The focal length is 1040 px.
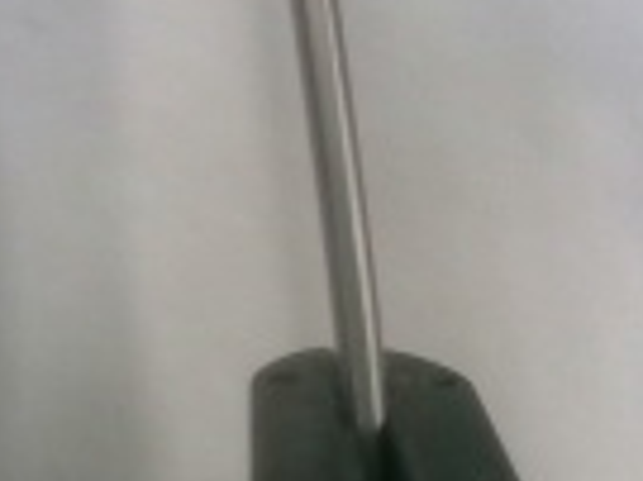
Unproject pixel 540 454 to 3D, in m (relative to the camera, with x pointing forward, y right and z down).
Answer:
(0.162, 0.034, 0.034)

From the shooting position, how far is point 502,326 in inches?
6.55

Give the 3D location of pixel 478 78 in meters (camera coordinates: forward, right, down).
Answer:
(0.182, 0.026, -0.027)

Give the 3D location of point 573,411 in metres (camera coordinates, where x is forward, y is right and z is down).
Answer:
(0.168, 0.041, 0.028)

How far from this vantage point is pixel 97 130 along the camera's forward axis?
0.461 feet

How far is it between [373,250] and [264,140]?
23mm

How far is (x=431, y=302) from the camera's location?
16.0 centimetres

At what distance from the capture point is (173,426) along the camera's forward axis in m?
0.132

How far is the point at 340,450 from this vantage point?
0.085m

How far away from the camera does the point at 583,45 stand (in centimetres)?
19.9

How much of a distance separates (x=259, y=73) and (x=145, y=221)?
3.2cm

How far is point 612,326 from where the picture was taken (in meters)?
0.179

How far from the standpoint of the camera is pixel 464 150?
174 millimetres

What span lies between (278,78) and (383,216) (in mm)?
26

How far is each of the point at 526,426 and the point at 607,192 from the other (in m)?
0.049

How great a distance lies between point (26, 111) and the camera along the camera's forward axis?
136mm

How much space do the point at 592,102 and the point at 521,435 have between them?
0.219 ft
